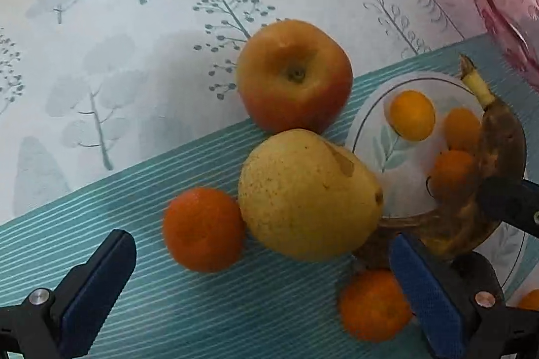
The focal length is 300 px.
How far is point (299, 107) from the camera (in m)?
0.153
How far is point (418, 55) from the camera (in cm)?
22.6
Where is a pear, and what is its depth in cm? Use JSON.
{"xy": [311, 201], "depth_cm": 11.8}
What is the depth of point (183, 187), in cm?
17.8
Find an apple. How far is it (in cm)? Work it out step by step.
Location: (295, 76)
Endpoints: (236, 76), (352, 76)
Apparent span = 352 - 236 = 116 px
True span ≈ 6.2 cm
Distance = focal length * true span / apparent span = 300 * 6.2 / 116 = 16.0 cm
